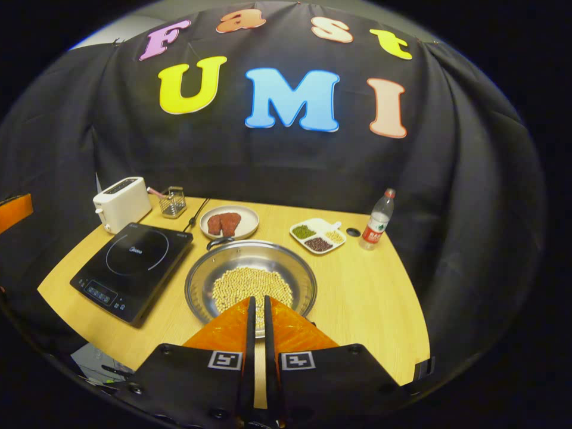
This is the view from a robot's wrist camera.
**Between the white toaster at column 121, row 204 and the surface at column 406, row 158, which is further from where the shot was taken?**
the surface at column 406, row 158

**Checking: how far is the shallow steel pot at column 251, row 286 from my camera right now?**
41.4 cm

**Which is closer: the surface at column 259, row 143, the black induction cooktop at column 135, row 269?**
the black induction cooktop at column 135, row 269

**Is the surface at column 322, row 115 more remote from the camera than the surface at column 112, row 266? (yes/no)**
yes

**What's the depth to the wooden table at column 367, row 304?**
37.9 cm

